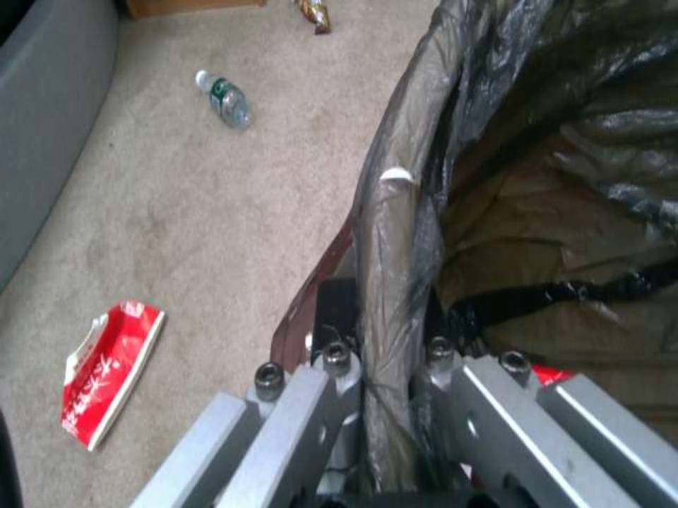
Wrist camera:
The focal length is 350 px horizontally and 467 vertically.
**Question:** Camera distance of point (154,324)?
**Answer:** Estimated at 0.531 meters.

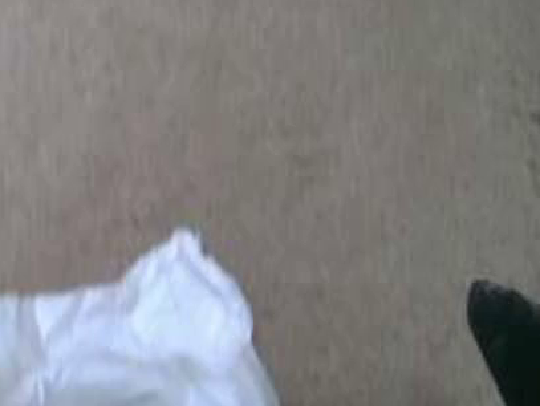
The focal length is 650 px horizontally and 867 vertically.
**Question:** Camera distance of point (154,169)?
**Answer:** Estimated at 0.187 meters.

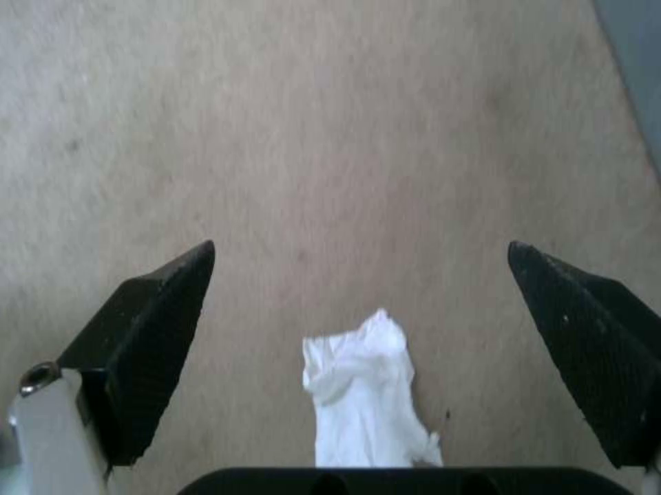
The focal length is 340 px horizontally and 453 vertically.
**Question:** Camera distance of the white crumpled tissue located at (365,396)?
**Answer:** Estimated at 0.254 meters.

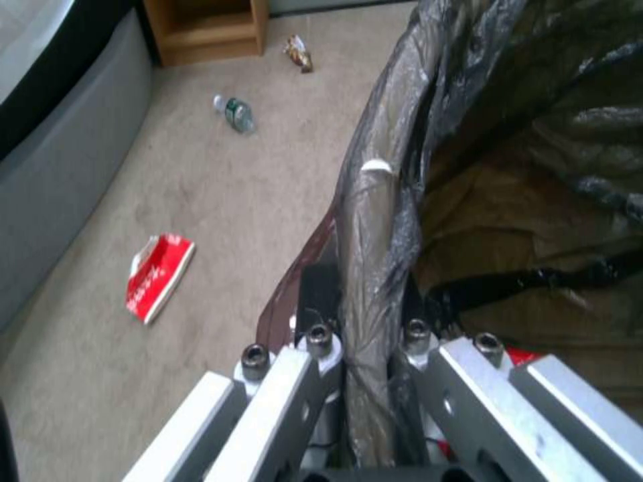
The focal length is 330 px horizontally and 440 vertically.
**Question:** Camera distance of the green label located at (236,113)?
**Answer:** Estimated at 0.931 meters.

